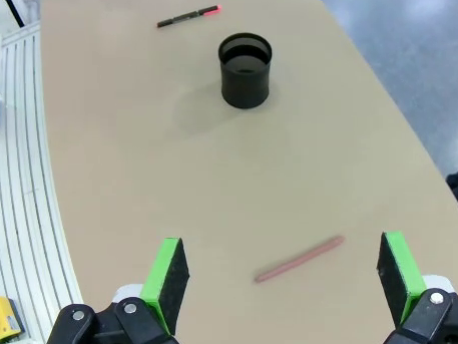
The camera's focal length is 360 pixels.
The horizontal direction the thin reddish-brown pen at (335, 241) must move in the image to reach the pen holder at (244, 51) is left.
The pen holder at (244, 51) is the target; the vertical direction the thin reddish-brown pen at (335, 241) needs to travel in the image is up.
